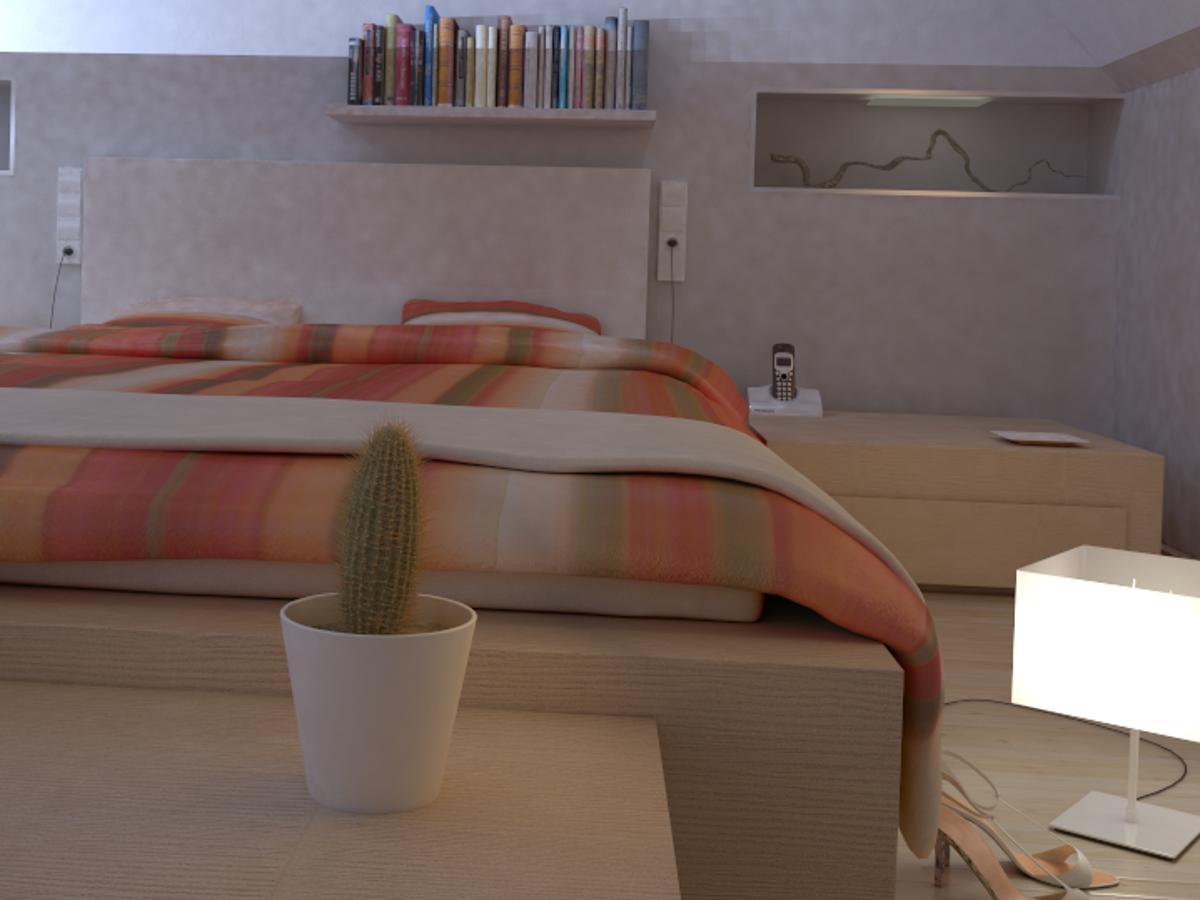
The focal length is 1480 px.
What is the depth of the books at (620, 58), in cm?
416.4
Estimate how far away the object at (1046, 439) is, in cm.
343.6
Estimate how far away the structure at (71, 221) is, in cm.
444.3
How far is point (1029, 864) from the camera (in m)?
1.704
